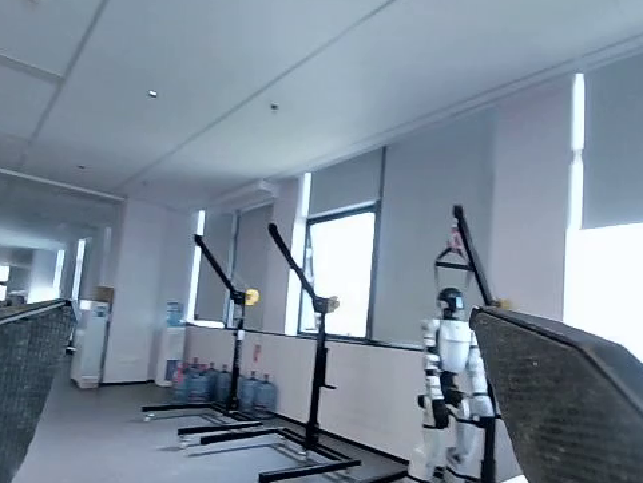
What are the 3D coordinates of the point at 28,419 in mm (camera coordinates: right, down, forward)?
(-58, 35, 73)

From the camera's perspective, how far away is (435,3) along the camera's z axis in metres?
2.00

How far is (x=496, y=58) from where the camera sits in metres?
2.34

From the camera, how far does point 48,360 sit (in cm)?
8.0

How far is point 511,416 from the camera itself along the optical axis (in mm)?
82

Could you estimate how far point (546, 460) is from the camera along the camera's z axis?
0.07 m

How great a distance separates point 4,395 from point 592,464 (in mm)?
96

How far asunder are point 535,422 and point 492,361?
1.8 centimetres

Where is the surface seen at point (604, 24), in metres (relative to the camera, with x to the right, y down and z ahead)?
(1.292, -0.985, 2.088)

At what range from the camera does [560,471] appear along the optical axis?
0.07 m

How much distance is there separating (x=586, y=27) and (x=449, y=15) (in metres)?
0.64

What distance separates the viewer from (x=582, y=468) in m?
0.06

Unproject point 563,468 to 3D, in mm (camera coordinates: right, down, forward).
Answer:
(39, 37, 66)

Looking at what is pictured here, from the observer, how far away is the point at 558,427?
0.07m

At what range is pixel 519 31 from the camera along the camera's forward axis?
214.8 cm
